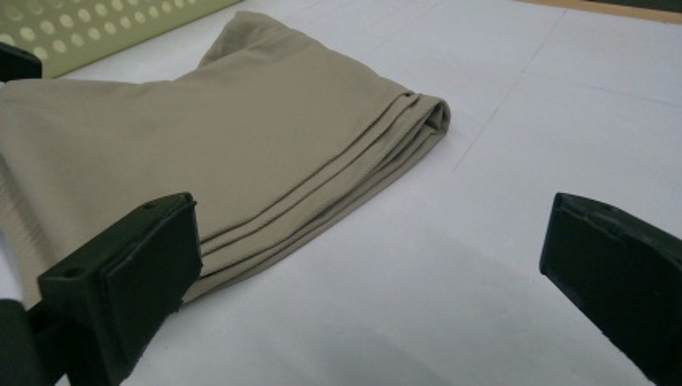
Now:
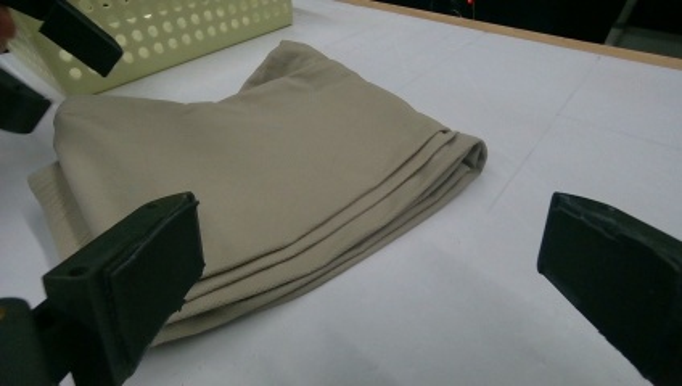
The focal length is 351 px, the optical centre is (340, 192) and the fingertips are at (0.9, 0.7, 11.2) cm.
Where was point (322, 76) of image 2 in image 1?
[282, 46]
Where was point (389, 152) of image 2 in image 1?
[351, 119]
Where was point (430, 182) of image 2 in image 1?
[392, 146]
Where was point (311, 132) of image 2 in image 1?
[271, 105]
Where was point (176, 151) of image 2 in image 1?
[129, 133]
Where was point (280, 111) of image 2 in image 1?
[239, 85]
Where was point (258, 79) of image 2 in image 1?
[215, 54]
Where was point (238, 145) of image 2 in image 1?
[196, 122]
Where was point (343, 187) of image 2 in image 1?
[305, 158]
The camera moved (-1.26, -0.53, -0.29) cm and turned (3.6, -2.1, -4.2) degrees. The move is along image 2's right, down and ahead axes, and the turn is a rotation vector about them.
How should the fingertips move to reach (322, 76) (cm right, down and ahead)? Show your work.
Match in image 1: (282, 46)
Lens distortion: small
Without the rotation = (282, 46) rotated by (-3.6, 2.1, 4.2) degrees = (306, 69)
Shift in x = 306 - 322 = -16 px
Pixels from centre = 306 - 340 = -34 px
Depth = (focal length * move right - pixels from centre * move ahead) / shift = (351 * (-1.26) - (-34) * (-0.29)) / (-16) = (-442.26 - 9.86) / (-16) = -452.12 / (-16) = 28.3 cm
Right of the camera = (x - centre x) * depth / focal length = (322 - 340) * 28.3 / 351 = -1.5 cm
Down from the camera = (y - centre y) * depth / focal length = (76 - 192) * 28.3 / 351 = -9.4 cm
Offset = (right, down, depth) - fingertips = (-1.5, -9.4, 28.3) - (0.9, 0.7, 11.2) = (-2.4, -10.1, 17.1) cm
Would closing now pinch that exact spot? no
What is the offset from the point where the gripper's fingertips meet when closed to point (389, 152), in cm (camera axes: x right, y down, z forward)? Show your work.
Match in image 1: (351, 119)
Lens distortion: small
Without the rotation = (351, 119) rotated by (-3.6, 2.1, 4.2) degrees = (368, 143)
Shift in x = 368 - 389 = -21 px
Pixels from centre = 368 - 340 = 28 px
Depth = (focal length * move right - pixels from centre * move ahead) / shift = (351 * (-1.26) - 28 * (-0.29)) / (-21) = (-442.26 - (-8.12)) / (-21) = -434.14 / (-21) = 20.7 cm
Right of the camera = (x - centre x) * depth / focal length = (389 - 340) * 20.7 / 351 = 2.9 cm
Down from the camera = (y - centre y) * depth / focal length = (152 - 192) * 20.7 / 351 = -2.4 cm
Offset = (right, down, depth) - fingertips = (2.9, -2.4, 20.7) - (0.9, 0.7, 11.2) = (2.0, -3.1, 9.5) cm
Would closing now pinch that exact spot? no
